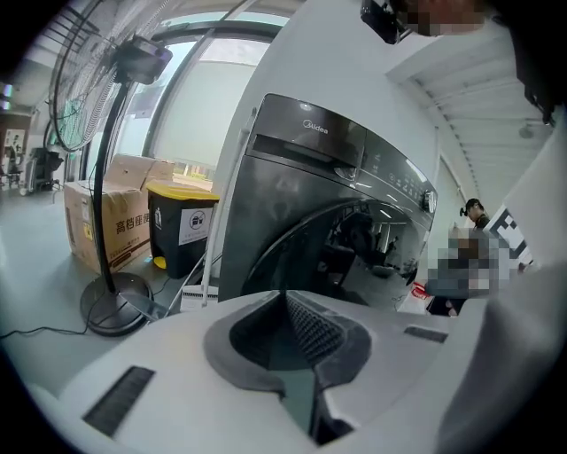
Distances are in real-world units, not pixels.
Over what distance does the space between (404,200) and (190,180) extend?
1435 mm

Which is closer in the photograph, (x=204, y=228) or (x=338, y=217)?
(x=338, y=217)

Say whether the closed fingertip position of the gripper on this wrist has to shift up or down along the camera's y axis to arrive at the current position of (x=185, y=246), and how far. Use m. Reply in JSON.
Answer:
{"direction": "down", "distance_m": 0.071}

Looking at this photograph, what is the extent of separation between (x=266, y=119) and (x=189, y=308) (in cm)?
75.9

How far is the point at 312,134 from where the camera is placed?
0.201 m

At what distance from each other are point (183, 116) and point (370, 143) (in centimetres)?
166.3

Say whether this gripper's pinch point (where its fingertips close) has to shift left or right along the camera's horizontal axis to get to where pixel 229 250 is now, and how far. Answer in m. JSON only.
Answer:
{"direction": "left", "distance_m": 0.110}

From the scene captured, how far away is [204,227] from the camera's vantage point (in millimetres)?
807

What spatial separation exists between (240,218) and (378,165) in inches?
11.31

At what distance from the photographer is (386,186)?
0.765ft

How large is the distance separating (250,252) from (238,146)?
353 mm

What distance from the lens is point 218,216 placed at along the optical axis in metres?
0.506

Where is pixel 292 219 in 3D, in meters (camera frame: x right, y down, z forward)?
(0.016, -0.012, 0.236)

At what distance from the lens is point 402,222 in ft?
0.857

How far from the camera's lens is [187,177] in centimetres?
105.0

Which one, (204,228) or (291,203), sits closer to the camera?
(291,203)

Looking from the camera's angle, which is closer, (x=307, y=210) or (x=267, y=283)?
(x=267, y=283)

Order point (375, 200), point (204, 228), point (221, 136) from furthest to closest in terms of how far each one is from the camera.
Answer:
point (221, 136) > point (204, 228) > point (375, 200)

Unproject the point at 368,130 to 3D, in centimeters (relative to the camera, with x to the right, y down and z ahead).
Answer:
(16.9, -18.9, 20.6)

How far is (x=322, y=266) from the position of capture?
228 millimetres

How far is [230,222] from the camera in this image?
0.231 metres

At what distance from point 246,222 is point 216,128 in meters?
1.308

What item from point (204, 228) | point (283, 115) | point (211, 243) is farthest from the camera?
point (204, 228)

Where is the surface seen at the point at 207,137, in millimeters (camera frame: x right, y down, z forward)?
(-704, -821, 1016)

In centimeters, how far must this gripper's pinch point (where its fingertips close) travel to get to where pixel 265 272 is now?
10.6

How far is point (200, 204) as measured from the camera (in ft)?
2.291

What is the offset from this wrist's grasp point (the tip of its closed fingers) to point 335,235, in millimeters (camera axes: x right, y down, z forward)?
(81, -37, 113)
